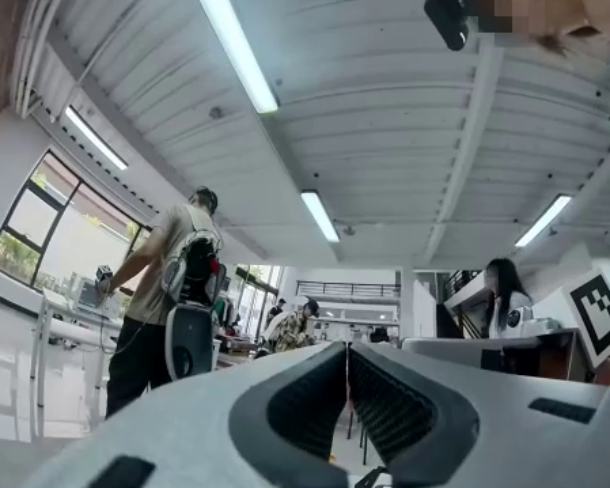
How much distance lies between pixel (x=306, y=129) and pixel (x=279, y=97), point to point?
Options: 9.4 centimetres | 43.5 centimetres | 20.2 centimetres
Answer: 43.5 centimetres
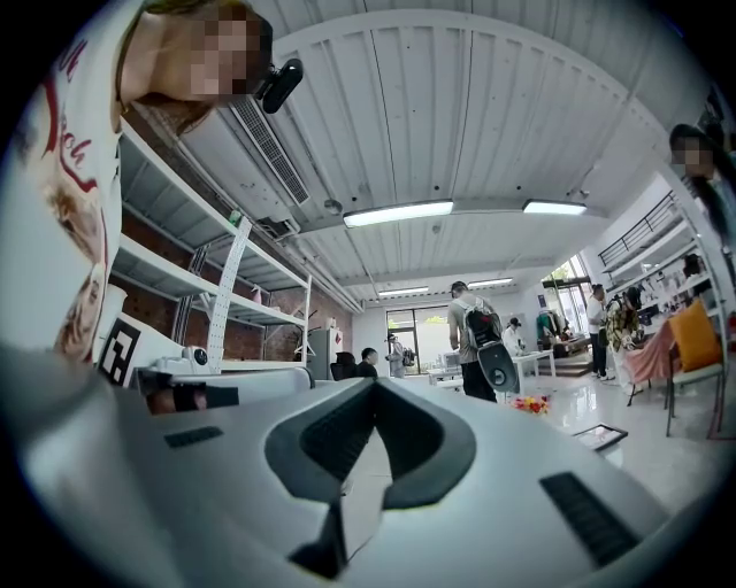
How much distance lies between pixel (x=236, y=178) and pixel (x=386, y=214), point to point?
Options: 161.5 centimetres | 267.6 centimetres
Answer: 161.5 centimetres
